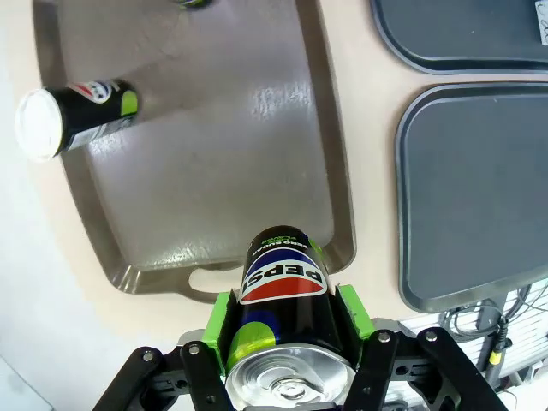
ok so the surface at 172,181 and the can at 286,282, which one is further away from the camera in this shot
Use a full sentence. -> Of the surface at 172,181 and the can at 286,282, the one with the larger depth is the surface at 172,181.
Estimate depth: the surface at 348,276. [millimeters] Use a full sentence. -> The surface at 348,276 sits 338 mm from the camera.
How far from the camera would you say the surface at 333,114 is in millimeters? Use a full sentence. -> From where the picture was taken, the surface at 333,114 is about 261 mm away.
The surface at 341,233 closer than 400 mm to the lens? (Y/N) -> Y
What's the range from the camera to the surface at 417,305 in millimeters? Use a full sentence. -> The surface at 417,305 has a depth from the camera of 340 mm.
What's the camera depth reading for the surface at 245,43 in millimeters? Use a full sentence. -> The photo places the surface at 245,43 at a depth of 247 mm.
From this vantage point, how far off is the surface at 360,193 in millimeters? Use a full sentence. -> The surface at 360,193 appears at a camera distance of 298 mm.
